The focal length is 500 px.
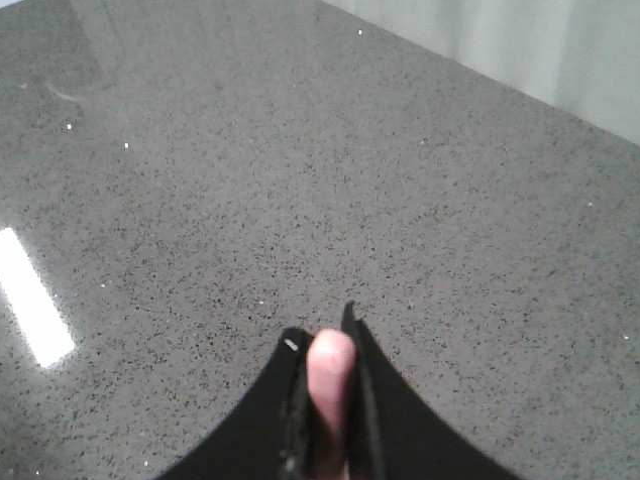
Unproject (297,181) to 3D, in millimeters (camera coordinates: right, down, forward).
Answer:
(-23, -59, 490)

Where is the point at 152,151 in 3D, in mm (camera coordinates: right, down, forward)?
(-181, -96, 536)

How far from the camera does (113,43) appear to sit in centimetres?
70.2

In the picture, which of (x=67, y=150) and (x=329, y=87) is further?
(x=329, y=87)

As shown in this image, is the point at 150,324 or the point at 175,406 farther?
the point at 150,324

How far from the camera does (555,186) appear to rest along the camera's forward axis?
46.0cm

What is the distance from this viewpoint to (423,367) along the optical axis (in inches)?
13.95

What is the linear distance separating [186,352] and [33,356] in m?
0.118

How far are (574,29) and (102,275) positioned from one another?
1.604ft

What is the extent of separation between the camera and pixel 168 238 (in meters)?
0.452

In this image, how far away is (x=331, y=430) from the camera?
88mm

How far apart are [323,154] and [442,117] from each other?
0.458ft

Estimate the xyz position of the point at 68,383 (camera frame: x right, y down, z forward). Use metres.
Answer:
(-0.184, 0.105, 0.367)

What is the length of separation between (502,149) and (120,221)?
37.9 cm

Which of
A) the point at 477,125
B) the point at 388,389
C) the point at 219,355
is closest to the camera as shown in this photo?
the point at 388,389

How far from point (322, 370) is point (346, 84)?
0.547 m

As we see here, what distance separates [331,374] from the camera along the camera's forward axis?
92mm

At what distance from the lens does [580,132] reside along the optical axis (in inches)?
19.92

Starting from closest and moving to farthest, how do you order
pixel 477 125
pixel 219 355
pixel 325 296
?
pixel 219 355 → pixel 325 296 → pixel 477 125

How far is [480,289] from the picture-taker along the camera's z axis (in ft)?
1.289

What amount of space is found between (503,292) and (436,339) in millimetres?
69

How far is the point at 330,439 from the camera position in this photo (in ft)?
0.308
